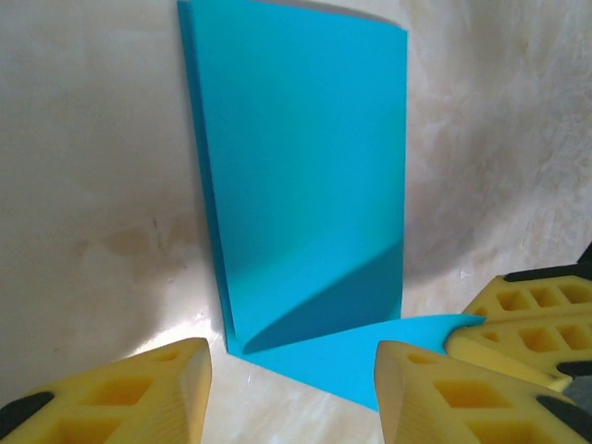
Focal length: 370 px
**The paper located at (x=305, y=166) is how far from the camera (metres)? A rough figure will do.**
About 0.12 m from the camera.

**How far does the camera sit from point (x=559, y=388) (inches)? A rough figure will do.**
Looks like 5 in.

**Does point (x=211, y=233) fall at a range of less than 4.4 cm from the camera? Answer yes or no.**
No.

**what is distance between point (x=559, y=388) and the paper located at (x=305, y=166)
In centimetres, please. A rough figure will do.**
Looks like 11 cm.

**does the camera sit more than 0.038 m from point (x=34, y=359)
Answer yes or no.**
Yes.

